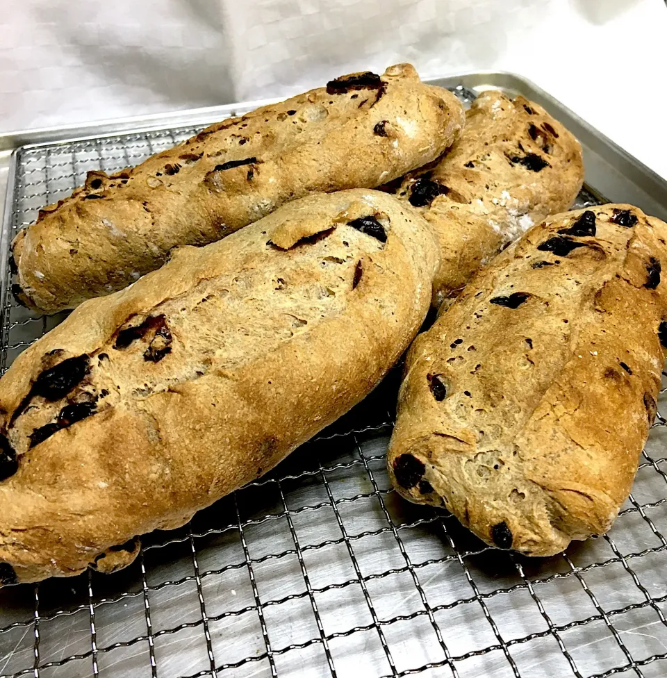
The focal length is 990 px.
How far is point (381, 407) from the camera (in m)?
0.464
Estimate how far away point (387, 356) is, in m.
0.427
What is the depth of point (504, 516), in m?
0.389
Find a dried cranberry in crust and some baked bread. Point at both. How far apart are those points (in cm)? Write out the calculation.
Dried cranberry in crust: pixel (354, 83), depth ≈ 49.3 cm
Baked bread: pixel (231, 182), depth ≈ 46.3 cm
Offset in the image plane ≈ 8.0 cm
Depth offset = 49.3 − 46.3 = 3.0 cm
Straight-line distance = √(offset in the image plane² + depth offset²) = √(8.0² + 3.0²) = 8.5 cm
